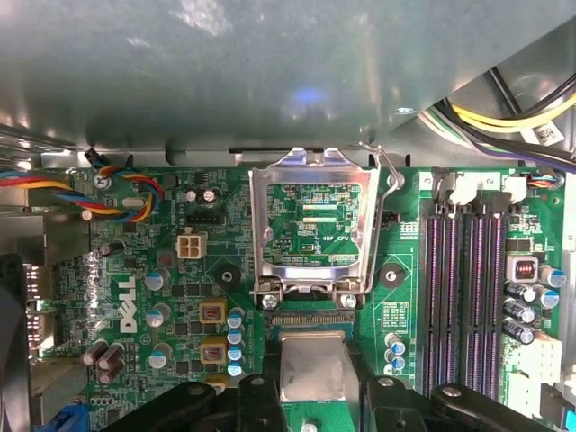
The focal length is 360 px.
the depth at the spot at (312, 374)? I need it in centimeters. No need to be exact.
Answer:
16
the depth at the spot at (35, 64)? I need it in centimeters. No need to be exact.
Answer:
6
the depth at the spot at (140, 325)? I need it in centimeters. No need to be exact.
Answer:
16
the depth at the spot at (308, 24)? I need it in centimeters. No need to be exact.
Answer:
5
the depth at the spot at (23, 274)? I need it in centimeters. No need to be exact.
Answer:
11
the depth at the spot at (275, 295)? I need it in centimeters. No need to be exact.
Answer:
16
